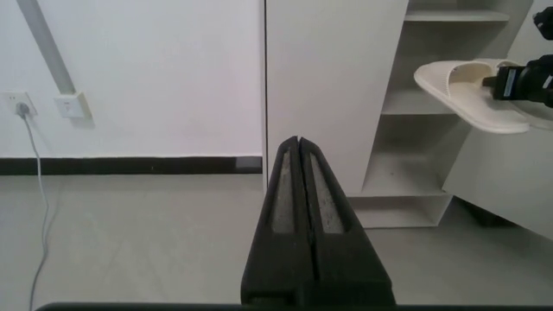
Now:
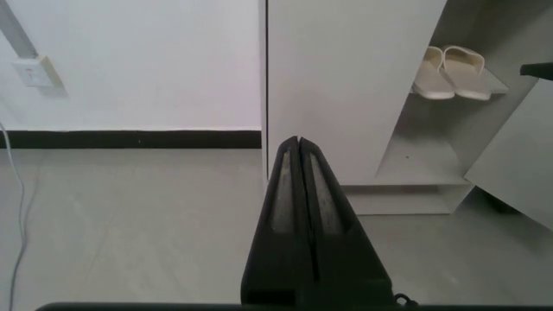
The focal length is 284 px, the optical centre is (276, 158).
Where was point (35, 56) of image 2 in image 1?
[73, 92]
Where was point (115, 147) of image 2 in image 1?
[131, 172]
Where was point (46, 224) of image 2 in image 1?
[66, 238]
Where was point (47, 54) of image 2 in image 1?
[83, 91]
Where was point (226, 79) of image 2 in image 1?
[232, 110]
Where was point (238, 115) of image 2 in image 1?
[241, 142]
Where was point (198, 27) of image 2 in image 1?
[210, 67]
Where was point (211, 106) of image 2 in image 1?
[218, 134]
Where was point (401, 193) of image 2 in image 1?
[389, 209]
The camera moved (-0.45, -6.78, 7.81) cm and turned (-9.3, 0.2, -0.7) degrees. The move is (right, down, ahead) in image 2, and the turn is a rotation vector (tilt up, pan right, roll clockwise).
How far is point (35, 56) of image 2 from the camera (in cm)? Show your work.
In image 1: (73, 92)
Lens distortion: small
With the camera's turn undone = (73, 92) rotated by (9.3, -0.2, 0.7) degrees = (62, 38)
Shift in x = 62 - 35 = 27 px
Pixels from centre = 62 - 276 = -214 px
Depth = (focal length * move right - pixels from centre * move ahead) / shift = (284 * (-0.45) - (-214) * 7.81) / 27 = (-127.8 - (-1671.34)) / 27 = 1543.54 / 27 = 57.2 cm
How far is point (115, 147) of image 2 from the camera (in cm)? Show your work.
In image 1: (131, 172)
Lens distortion: small
With the camera's turn undone = (131, 172) rotated by (9.3, -0.2, 0.7) degrees = (129, 124)
Shift in y = 124 - 147 = -23 px
Pixels from centre = 124 - 158 = -34 px
Depth = (focal length * move down - pixels from centre * move ahead) / shift = (284 * (-6.78) - (-34) * 7.81) / (-23) = (-1925.52 - (-265.54)) / (-23) = -1659.98 / (-23) = 72.2 cm
